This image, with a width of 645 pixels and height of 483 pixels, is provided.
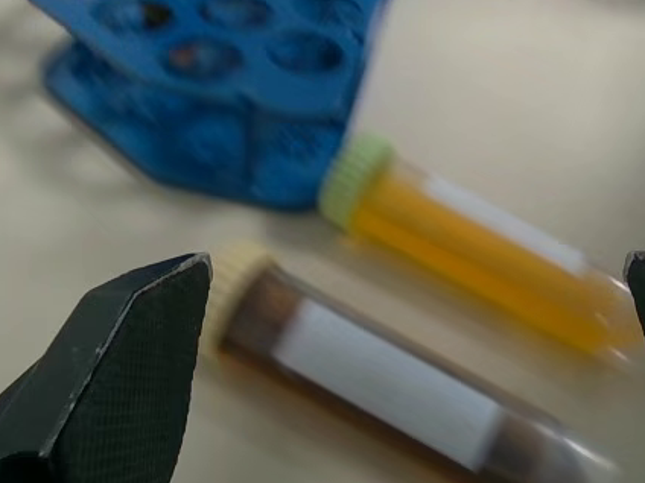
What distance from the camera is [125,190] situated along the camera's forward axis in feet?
0.711

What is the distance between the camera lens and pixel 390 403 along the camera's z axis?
0.152 m

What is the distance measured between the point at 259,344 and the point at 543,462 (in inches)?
3.11

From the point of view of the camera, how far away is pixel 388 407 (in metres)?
0.152

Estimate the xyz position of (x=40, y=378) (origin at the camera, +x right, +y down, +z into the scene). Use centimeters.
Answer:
(-2.9, 1.4, 6.5)

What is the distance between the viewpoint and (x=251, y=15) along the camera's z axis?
23.0 cm

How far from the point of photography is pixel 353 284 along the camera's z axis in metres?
0.199

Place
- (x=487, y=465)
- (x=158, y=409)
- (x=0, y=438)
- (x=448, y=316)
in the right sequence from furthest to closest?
(x=448, y=316)
(x=487, y=465)
(x=158, y=409)
(x=0, y=438)

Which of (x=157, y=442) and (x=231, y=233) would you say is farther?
(x=231, y=233)

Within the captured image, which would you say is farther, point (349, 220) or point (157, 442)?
point (349, 220)

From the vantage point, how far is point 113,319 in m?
0.071

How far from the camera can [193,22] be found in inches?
8.47

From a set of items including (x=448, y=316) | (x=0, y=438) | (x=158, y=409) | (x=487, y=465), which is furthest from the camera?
(x=448, y=316)

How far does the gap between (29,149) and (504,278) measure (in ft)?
0.573

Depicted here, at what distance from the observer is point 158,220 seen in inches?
8.22

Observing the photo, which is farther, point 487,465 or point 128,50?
point 128,50

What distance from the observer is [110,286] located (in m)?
0.080

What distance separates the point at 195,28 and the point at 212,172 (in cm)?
5.1

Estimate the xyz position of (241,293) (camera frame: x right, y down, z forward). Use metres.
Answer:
(-0.022, 0.014, 0.163)

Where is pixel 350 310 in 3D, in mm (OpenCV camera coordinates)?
(8, 19, 168)

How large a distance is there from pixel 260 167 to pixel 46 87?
0.316ft

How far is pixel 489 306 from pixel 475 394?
1.97 inches
